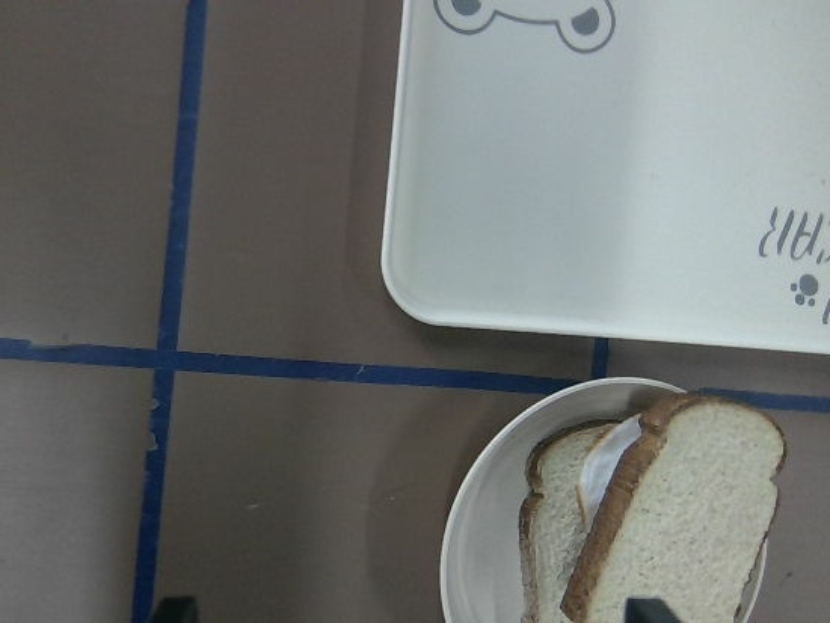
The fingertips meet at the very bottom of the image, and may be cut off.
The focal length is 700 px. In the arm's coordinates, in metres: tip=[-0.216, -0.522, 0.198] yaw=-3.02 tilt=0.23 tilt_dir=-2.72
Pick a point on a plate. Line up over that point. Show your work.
Plate: pixel (483, 604)
Where the gripper would land: (288, 458)
Error right in the image ~ 0.105 m
Error up in the image ~ -0.086 m
Image right, in the arm's axes = (cos(yaw), sin(yaw)) = (cos(-3.02), sin(-3.02)) = (-0.993, -0.121)
Image up, in the arm's axes = (-sin(yaw), cos(yaw)) = (0.121, -0.993)
Move = error right * image right + error up * image up = 0.105 * (-0.993, -0.121) + (-0.086) * (0.121, -0.993) = (-0.115, 0.073) m
Target = tip + move = (-0.216, -0.522) + (-0.115, 0.073) = (-0.331, -0.449) m
Distance to move = sqrt((-0.115)**2 + 0.073**2) = 0.136 m
Lined up before the move (within 0.02 m)? 0.136 >= 0.02, so no
